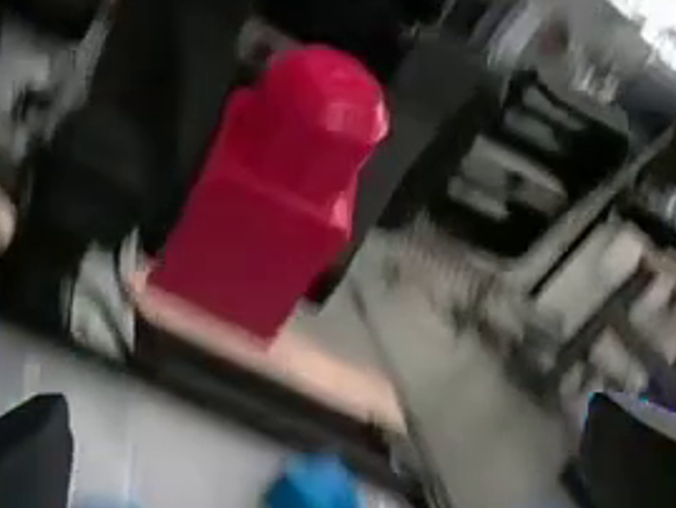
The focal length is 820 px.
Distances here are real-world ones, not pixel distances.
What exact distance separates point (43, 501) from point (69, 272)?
50.4 centimetres

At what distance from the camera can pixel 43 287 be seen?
0.56m

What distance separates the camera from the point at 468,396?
133.08 inches

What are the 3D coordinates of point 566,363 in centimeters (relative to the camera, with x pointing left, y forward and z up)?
(-107.1, 400.8, -52.6)

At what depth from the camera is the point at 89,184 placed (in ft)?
1.62

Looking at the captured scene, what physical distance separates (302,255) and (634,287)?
4.00 metres

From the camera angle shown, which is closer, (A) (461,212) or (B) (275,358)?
(A) (461,212)

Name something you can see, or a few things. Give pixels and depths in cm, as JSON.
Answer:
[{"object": "red block", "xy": [272, 189], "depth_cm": 14.5}]

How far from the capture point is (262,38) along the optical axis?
21.0 centimetres

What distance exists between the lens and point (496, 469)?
295.6cm

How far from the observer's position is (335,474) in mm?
593

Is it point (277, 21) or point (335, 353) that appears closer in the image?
point (277, 21)

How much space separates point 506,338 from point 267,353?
3.54m

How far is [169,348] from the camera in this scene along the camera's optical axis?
0.64 m

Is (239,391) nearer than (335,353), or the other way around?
(239,391)

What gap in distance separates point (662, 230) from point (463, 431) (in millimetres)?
1706

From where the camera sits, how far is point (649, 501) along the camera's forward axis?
95 mm

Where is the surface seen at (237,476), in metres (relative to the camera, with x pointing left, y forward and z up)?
(0.074, 0.585, -0.162)
